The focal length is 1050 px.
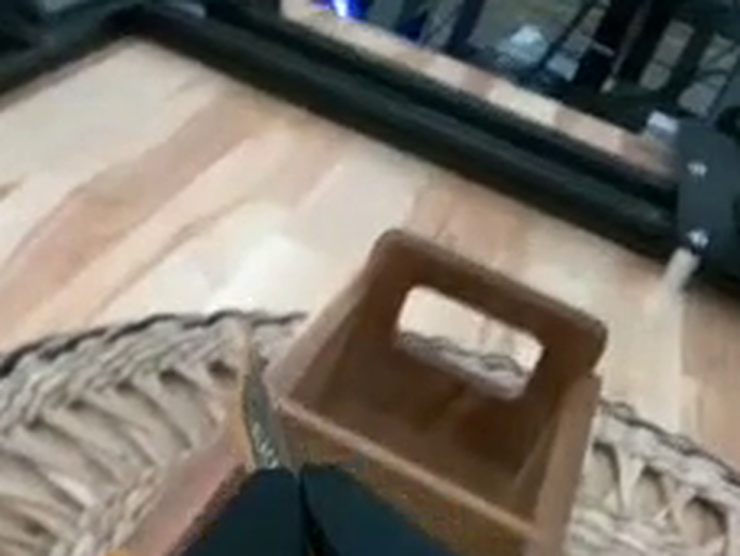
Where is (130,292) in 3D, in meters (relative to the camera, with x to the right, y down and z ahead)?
(-0.085, 0.005, 0.362)

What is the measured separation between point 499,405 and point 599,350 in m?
0.033

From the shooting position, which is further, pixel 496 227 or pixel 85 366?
pixel 496 227

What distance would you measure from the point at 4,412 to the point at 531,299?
15.2 centimetres

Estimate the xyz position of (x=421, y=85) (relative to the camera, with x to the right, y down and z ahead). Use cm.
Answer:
(2.6, -10.6, 60.1)

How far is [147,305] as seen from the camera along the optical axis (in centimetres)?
36.0

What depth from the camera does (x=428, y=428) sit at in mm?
324

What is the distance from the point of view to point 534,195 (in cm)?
55.4

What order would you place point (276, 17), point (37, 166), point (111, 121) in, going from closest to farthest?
point (37, 166) → point (111, 121) → point (276, 17)

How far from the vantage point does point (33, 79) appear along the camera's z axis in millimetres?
479

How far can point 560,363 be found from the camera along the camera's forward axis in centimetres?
30.5

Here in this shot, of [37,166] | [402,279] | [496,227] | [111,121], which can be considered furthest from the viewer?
[496,227]

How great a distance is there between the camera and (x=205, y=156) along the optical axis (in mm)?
475

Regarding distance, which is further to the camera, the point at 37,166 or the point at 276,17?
the point at 276,17

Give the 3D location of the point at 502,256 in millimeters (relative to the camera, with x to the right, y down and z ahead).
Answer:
(58, -9, 495)

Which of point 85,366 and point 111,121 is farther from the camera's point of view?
point 111,121

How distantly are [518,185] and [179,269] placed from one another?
22.6 centimetres

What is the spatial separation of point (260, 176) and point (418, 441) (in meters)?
0.194

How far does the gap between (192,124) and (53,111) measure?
0.070 metres

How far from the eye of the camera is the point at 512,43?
2885 mm

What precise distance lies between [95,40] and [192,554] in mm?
487

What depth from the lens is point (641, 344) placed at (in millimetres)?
468

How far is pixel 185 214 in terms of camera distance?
0.425 metres
